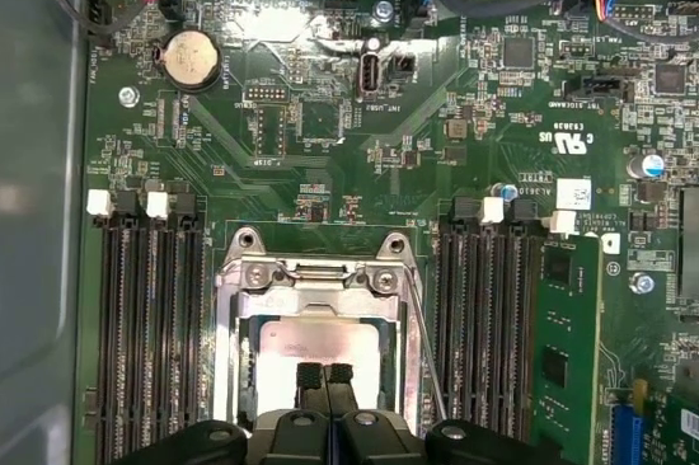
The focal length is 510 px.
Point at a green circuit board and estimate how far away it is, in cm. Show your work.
Position in the image: (542, 107)
Edge pixels: (84, 229), (698, 232)
Apparent size = sqrt((698 - 84)**2 + (232 - 229)**2) = 614 px
True size ~ 22.6 cm
Distance from the camera = focal length * true size / apparent size = 510 * 22.6 / 614 = 18.8 cm
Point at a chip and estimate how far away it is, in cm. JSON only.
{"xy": [519, 50], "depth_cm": 18.9}
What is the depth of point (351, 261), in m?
0.183
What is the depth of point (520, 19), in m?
0.190
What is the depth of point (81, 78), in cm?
18.7
